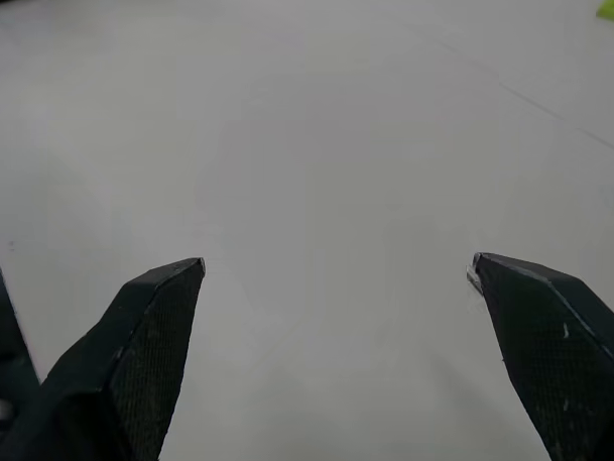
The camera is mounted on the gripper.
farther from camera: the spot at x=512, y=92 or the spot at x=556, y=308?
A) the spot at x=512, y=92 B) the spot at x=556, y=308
A
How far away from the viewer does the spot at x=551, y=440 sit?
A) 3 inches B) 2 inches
A
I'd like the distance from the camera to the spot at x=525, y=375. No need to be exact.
3 inches
